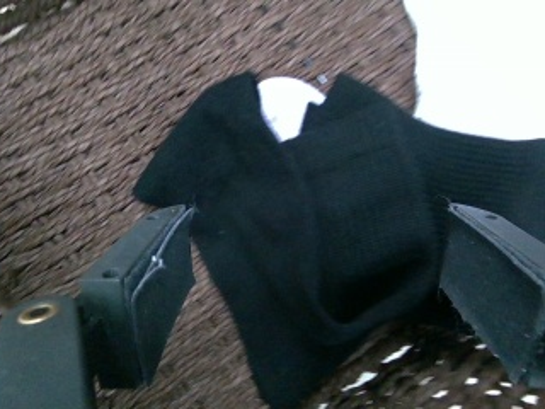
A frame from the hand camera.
**Looking at this photo, what's the depth of the white sock at pixel [516, 77]? Tell me briefly.**
The white sock at pixel [516, 77] appears at a camera distance of 17.6 centimetres.

**Looking at this photo, what's the depth of the wicker basket at pixel [40, 109]? Tell me briefly.**
The wicker basket at pixel [40, 109] appears at a camera distance of 18.3 centimetres.

**Looking at this photo, what's the depth of the black sock at pixel [346, 230]? Tell me briefly.**
The black sock at pixel [346, 230] appears at a camera distance of 15.5 centimetres.

**Looking at this photo, what's the depth of the spot at pixel [154, 207]? Tell me briefly.**
The spot at pixel [154, 207] appears at a camera distance of 18.5 centimetres.

**Looking at this photo, what's the depth of the spot at pixel [324, 230]? Tell me briefly.**
The spot at pixel [324, 230] appears at a camera distance of 15.8 centimetres.

**Looking at this photo, what's the depth of the spot at pixel [465, 145]? Tell me briefly.**
The spot at pixel [465, 145] appears at a camera distance of 15.2 centimetres.

